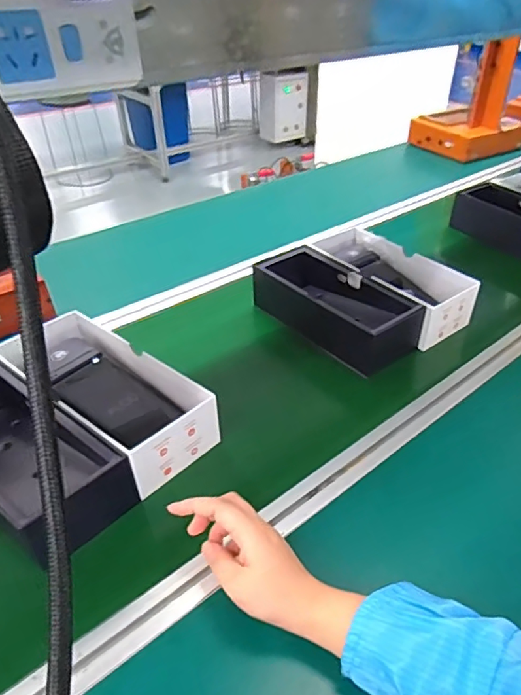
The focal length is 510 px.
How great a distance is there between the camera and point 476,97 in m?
1.43

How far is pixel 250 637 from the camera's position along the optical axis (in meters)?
0.40

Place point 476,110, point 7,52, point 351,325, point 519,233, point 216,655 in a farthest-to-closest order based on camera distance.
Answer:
point 476,110 > point 519,233 > point 351,325 > point 216,655 > point 7,52

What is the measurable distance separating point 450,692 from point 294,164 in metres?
2.52

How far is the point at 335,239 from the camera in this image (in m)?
0.95

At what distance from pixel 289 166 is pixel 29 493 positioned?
2.34 meters

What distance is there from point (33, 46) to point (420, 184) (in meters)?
1.37

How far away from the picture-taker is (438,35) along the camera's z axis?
1423 millimetres

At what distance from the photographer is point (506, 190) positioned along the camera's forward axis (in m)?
1.11

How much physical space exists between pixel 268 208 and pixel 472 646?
1556 mm

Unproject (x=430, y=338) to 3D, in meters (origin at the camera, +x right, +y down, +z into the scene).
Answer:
(0.248, -0.011, 0.736)

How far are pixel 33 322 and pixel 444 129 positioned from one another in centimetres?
151.6

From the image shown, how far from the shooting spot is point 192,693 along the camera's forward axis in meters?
0.37

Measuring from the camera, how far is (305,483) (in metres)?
0.56

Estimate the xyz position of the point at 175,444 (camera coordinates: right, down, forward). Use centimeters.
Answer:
(-9.0, 10.6, 55.0)

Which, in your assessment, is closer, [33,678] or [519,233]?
[33,678]

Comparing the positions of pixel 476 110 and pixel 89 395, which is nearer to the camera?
pixel 89 395

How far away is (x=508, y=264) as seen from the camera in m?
1.04

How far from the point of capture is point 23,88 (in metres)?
0.36

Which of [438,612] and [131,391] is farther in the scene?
[131,391]

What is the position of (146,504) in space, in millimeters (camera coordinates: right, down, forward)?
(-124, 174, 559)

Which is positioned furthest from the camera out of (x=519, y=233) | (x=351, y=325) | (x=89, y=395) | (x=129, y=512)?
(x=519, y=233)

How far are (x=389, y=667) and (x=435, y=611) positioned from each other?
0.06 metres
